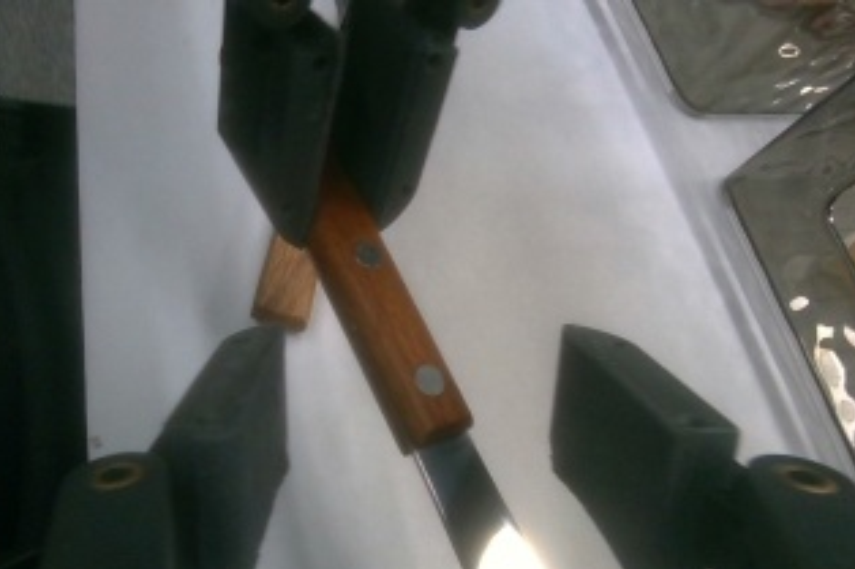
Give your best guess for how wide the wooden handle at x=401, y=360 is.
approx. 0.5 inches
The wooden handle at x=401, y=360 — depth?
approx. 4.1 inches
